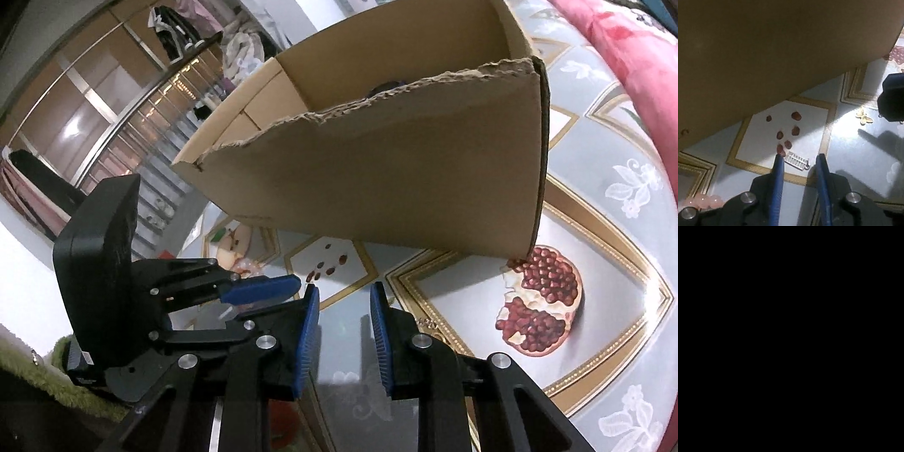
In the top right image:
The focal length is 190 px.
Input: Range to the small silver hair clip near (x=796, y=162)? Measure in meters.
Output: approximately 0.126 m
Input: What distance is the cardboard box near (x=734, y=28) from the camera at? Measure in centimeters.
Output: approximately 7.5 cm
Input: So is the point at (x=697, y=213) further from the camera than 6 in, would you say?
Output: no
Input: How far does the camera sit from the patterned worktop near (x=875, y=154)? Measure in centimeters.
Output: approximately 12.7 cm
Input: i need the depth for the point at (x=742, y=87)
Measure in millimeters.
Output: approximately 110 mm
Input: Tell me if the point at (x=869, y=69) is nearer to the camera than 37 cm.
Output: yes
